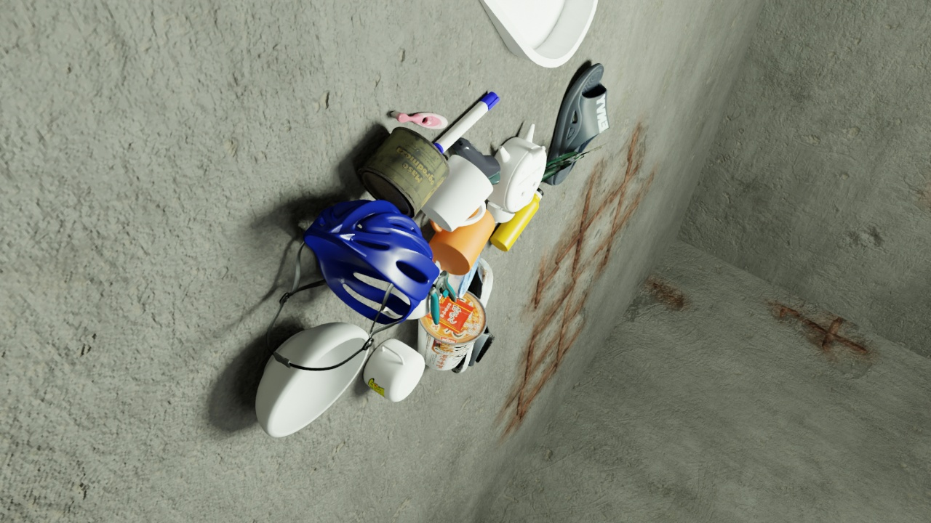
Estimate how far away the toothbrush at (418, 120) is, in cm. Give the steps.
Edges: (388, 112), (448, 123)
Actual size across the view ≈ 8.0 cm
Size in the image = sqrt((448 - 388)^2 + (123 - 112)^2) = 61 px
Focal length ≈ 670 px
Depth = focal length * actual size / size in the image = 670 * 8.0 / 61 = 87.9 cm
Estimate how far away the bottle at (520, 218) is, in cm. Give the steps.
Edges: (540, 189), (498, 248)
Actual size across the view ≈ 14.5 cm
Size in the image = sqrt((540 - 498)^2 + (248 - 189)^2) = 72 px
Depth = focal length * actual size / size in the image = 670 * 14.5 / 72 = 134.9 cm
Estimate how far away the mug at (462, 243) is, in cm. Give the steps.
Edges: (430, 223), (495, 223)
Actual size across the view ≈ 10.3 cm
Size in the image = 495 - 430 = 65 px
Depth = focal length * actual size / size in the image = 670 * 10.3 / 65 = 106.2 cm
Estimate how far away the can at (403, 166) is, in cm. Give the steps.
Edges: (427, 139), (377, 200)
Actual size across the view ≈ 9.8 cm
Size in the image = sqrt((427 - 377)^2 + (200 - 139)^2) = 79 px
Depth = focal length * actual size / size in the image = 670 * 9.8 / 79 = 83.1 cm
